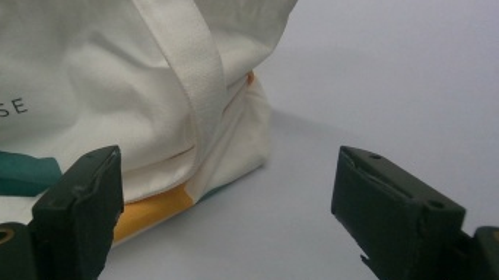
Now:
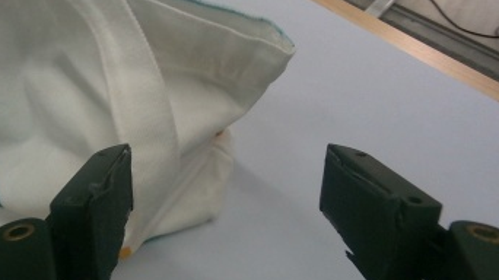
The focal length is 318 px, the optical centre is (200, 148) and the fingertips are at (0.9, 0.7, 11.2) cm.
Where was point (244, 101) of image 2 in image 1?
[269, 40]
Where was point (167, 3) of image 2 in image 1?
out of view
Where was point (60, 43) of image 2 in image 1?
[92, 24]
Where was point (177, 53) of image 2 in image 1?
[199, 2]
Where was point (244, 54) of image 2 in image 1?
out of view
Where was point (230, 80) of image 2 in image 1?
[251, 20]
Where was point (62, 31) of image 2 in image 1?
[92, 12]
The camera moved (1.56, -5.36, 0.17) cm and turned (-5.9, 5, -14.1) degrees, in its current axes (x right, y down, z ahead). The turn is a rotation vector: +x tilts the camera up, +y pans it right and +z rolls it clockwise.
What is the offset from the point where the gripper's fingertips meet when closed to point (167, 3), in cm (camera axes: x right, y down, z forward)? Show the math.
Match in image 1: out of view, so can't triangulate
Depth by eye ≈ 15.4 cm
Right of the camera = (x − centre x) × depth ÷ focal length = (167 − 200) × 15.4 ÷ 318 = -1.6 cm
Down from the camera = (y − centre y) × depth ÷ focal length = (3 − 148) × 15.4 ÷ 318 = -7.0 cm
From the fingertips = (right, down, depth) − fingertips = (-1.6, -7.0, 15.4) − (0.9, 0.7, 11.2) = (-2.5, -7.7, 4.2) cm
Is that point where the fingertips would close? no
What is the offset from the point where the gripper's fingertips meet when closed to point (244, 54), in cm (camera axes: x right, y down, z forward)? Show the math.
Match in image 1: out of view, so can't triangulate
Depth by eye ≈ 16.5 cm
Right of the camera = (x − centre x) × depth ÷ focal length = (244 − 200) × 16.5 ÷ 318 = 2.3 cm
Down from the camera = (y − centre y) × depth ÷ focal length = (54 − 148) × 16.5 ÷ 318 = -4.9 cm
From the fingertips = (right, down, depth) − fingertips = (2.3, -4.9, 16.5) − (0.9, 0.7, 11.2) = (1.4, -5.6, 5.3) cm
Is that point where the fingertips would close? no
